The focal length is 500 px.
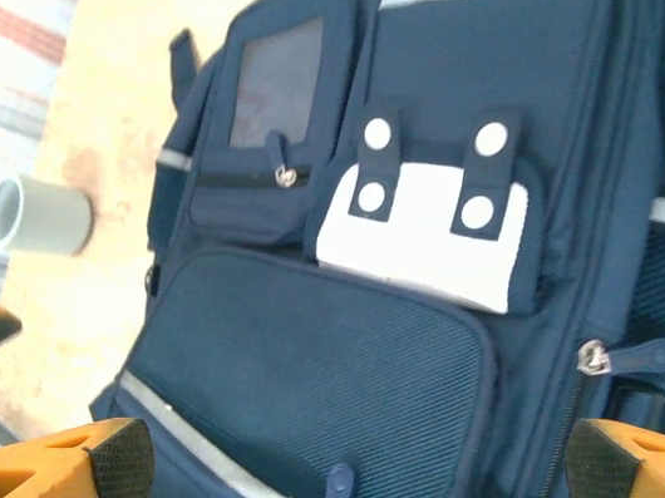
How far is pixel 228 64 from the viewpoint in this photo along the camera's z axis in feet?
1.22

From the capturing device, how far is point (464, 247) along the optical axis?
0.729 feet

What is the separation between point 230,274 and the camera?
30.6cm

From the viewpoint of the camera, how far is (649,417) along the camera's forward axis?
0.19 meters

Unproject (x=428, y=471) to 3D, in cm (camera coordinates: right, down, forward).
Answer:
(3.7, 8.5, 18.5)

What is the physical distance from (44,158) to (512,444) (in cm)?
62.6

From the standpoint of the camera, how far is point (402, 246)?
242 mm

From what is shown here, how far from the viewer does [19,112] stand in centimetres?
64.8

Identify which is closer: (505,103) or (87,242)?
(505,103)

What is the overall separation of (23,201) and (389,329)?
1.359 ft

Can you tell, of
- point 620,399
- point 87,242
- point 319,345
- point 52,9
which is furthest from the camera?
point 52,9

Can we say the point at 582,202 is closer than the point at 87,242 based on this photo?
Yes

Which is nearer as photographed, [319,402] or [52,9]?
[319,402]

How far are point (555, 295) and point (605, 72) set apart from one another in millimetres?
100

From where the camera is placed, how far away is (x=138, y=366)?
326 mm

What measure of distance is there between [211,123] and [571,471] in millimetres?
343

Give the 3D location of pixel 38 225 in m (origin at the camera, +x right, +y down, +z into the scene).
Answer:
(-0.284, -0.023, 0.489)

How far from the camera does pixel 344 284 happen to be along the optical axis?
24.8 cm

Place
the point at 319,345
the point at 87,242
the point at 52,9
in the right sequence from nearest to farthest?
1. the point at 319,345
2. the point at 87,242
3. the point at 52,9

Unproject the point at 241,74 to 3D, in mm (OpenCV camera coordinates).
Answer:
(-65, -126, 364)

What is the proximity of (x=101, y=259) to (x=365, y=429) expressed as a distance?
0.41 metres

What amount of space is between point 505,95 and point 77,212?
1.488ft

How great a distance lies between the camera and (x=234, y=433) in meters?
0.25
